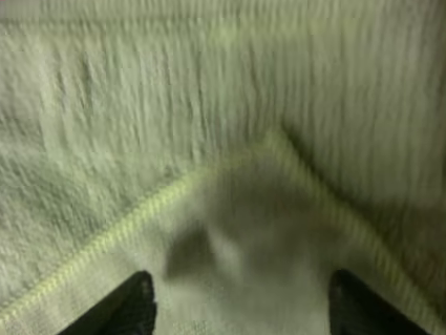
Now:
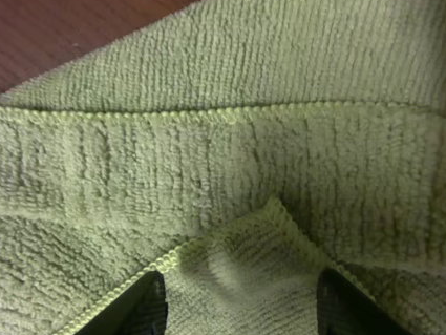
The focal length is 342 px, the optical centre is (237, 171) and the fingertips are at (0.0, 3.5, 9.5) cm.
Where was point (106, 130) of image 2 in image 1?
[83, 45]
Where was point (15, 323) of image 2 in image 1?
out of view
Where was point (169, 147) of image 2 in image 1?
[155, 65]
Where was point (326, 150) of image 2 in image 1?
[333, 64]
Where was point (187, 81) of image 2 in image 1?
out of view
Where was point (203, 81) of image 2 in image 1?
out of view
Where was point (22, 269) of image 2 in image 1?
[1, 206]
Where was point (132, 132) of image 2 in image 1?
[113, 47]
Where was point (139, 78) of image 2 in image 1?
out of view
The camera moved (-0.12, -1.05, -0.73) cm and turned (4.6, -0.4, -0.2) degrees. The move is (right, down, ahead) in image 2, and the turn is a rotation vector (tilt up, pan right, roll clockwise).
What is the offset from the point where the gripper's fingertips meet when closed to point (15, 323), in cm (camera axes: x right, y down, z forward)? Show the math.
Match in image 1: out of view, so can't triangulate
Estimated depth ~ 12.7 cm
Right of the camera ~ -8.4 cm
Down from the camera ~ 5.7 cm
From the fingertips = (right, down, depth) - fingertips = (-8.4, 5.7, 12.7) - (0.0, 3.5, 9.5) = (-8.4, 2.2, 3.2) cm
Between the fingers? no
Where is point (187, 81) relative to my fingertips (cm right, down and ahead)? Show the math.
Match in image 1: out of view, so can't triangulate
Estimated depth ~ 9.6 cm
Right of the camera = (x - centre x) * depth / focal length = (187 - 237) * 9.6 / 342 = -1.4 cm
Down from the camera = (y - centre y) * depth / focal length = (81 - 171) * 9.6 / 342 = -2.5 cm
From the fingertips = (right, down, depth) - fingertips = (-1.4, -2.5, 9.6) - (0.0, 3.5, 9.5) = (-1.4, -6.0, 0.1) cm
Between the fingers? no
